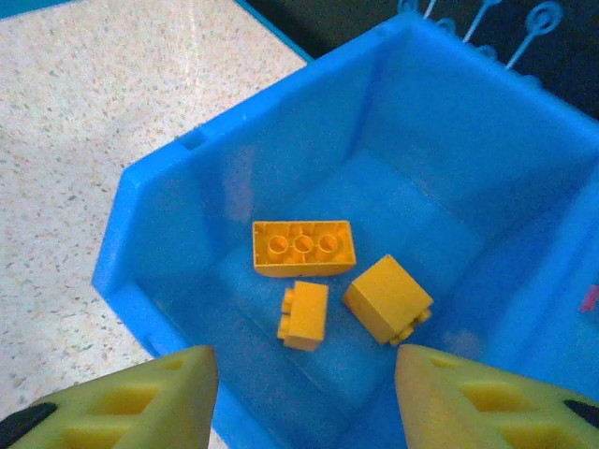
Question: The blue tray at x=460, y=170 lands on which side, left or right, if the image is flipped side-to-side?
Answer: left

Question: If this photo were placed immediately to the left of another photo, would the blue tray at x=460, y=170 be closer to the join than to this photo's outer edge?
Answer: yes

